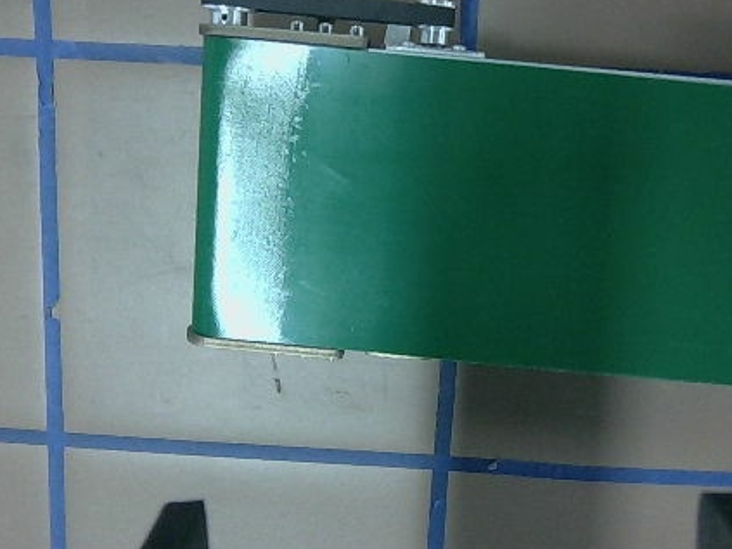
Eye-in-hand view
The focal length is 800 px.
The scene depth at the spot at pixel (x=291, y=82) is 38.0 cm.
The spot at pixel (x=604, y=468) and the spot at pixel (x=64, y=393) sit about 33.6 cm from each other.
The spot at pixel (x=64, y=393) lies at roughly 50.5 cm from the camera.
